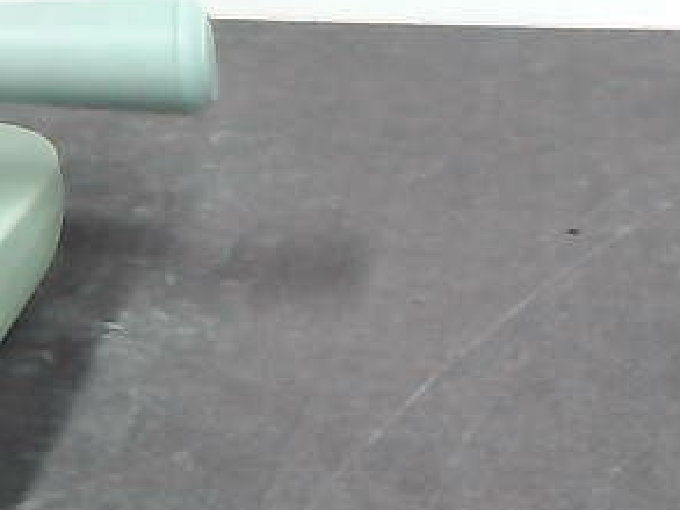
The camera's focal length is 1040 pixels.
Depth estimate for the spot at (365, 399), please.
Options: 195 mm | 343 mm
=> 343 mm
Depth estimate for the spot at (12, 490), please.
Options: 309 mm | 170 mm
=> 309 mm
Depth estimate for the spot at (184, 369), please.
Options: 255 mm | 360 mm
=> 360 mm
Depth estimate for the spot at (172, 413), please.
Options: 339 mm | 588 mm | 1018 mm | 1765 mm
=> 339 mm
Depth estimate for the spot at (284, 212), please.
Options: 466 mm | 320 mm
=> 466 mm
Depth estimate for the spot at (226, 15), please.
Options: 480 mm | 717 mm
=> 717 mm
